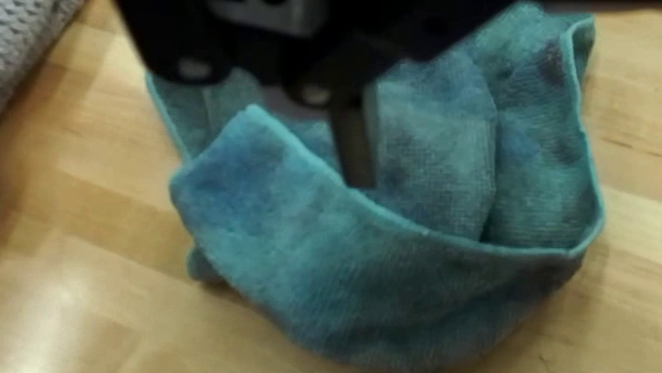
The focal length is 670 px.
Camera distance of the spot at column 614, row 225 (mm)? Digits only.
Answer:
236
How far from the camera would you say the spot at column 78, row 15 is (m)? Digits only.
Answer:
0.313
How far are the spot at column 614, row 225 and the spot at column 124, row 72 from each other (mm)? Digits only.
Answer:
208
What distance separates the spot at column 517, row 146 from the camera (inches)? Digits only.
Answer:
9.0
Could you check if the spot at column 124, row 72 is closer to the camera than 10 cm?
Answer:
no
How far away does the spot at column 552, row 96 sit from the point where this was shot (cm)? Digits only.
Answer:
22.8
